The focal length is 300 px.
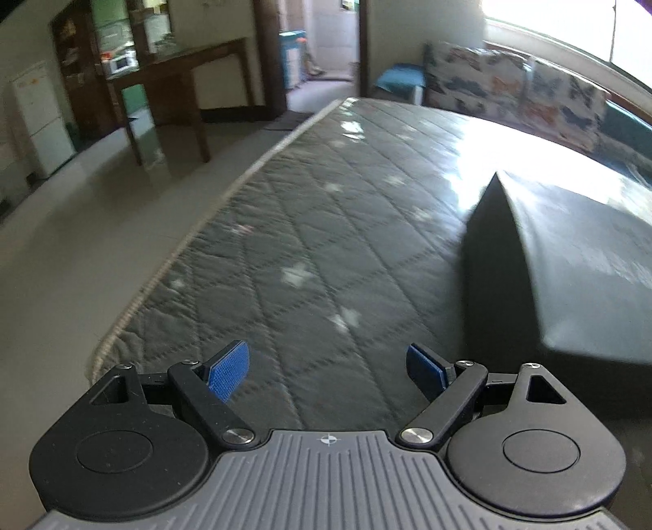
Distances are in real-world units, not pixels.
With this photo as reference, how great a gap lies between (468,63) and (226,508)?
1.97m

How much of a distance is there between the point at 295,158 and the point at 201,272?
0.22 m

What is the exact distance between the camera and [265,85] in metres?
2.04

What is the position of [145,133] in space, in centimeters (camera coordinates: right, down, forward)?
(-190.3, -147.3, 251.5)

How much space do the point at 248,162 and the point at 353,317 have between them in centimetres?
177.8

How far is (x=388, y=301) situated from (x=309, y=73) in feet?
13.31

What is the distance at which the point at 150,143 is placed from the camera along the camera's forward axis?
227.0cm

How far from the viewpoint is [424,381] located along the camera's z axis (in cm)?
11.9

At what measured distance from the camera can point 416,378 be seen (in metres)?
0.13

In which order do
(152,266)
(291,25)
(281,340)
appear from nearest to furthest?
(281,340) < (152,266) < (291,25)

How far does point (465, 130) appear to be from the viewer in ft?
1.53

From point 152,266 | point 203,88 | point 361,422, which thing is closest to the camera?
point 361,422

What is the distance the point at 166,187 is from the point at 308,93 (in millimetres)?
1943

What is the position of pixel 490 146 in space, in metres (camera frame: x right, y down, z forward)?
(0.271, -0.211, 0.423)

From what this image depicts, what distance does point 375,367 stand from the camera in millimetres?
195

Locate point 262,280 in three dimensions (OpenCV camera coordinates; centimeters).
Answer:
(-5.5, 0.5, 25.0)

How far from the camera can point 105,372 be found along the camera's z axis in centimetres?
19.1

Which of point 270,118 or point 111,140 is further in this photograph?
point 111,140

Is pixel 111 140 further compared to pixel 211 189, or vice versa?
pixel 111 140

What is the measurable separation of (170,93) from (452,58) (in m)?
2.42

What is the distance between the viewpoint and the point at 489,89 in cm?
134.5

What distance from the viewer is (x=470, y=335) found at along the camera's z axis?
201 millimetres

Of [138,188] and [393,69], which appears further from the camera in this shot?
[138,188]
